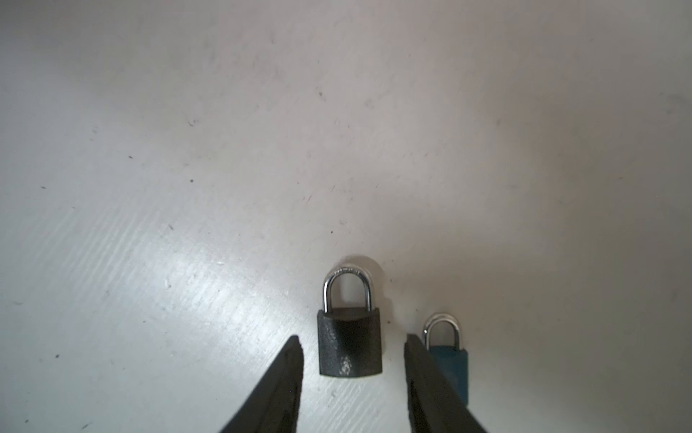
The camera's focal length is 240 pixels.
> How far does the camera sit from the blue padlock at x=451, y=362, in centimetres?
12.3 cm
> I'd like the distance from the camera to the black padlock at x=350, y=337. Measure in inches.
4.7 in
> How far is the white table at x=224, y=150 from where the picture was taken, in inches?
5.2 in
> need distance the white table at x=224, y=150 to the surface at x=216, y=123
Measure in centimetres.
1.5 cm
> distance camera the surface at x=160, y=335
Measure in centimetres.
13.1 cm
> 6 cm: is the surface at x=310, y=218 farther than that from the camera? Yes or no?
yes
